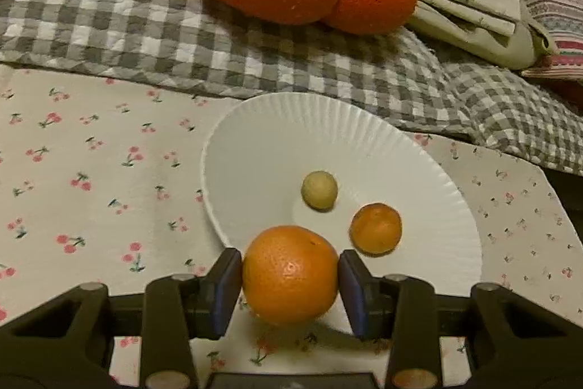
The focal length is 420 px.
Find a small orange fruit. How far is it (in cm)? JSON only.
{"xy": [376, 229], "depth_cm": 28.1}
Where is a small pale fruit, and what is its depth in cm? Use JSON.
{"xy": [319, 191], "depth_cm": 30.1}
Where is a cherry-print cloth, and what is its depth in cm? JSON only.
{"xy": [14, 175], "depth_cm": 23.2}
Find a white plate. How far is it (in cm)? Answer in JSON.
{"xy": [274, 141], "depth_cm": 31.3}
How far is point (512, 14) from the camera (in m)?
0.54
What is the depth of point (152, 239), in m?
0.24
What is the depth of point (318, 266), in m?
0.15
